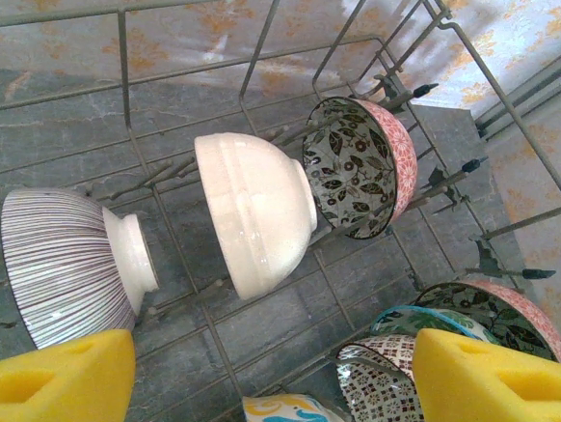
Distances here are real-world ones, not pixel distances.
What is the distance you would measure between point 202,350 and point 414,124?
0.344 meters

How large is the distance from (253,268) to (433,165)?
1.126 ft

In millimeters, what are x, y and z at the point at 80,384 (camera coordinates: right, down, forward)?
(-37, 32, 68)

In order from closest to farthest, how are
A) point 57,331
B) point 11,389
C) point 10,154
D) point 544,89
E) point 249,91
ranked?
point 11,389 < point 57,331 < point 10,154 < point 249,91 < point 544,89

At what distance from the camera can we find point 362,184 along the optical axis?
352 millimetres

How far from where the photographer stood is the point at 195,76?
39.6 cm

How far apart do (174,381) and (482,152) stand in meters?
0.472

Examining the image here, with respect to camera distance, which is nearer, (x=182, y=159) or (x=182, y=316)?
(x=182, y=316)

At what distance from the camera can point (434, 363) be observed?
0.083m

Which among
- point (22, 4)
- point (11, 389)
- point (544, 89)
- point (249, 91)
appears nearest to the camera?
point (11, 389)

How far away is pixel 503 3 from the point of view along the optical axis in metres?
0.364

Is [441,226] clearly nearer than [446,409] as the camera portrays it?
No

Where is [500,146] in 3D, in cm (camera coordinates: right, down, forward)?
(32.5, -9.5, 55.6)

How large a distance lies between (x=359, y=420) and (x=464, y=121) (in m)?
0.413

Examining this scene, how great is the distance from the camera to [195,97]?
1.312 ft

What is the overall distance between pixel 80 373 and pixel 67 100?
357 millimetres

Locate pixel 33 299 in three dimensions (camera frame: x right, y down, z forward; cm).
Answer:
(-11.2, 4.0, 16.7)

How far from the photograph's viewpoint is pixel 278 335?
339mm

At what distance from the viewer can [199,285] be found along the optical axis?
0.333 m

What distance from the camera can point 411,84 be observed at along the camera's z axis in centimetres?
46.7

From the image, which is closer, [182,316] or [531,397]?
[531,397]

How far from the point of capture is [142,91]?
0.383 metres

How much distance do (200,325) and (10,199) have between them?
18.4 centimetres
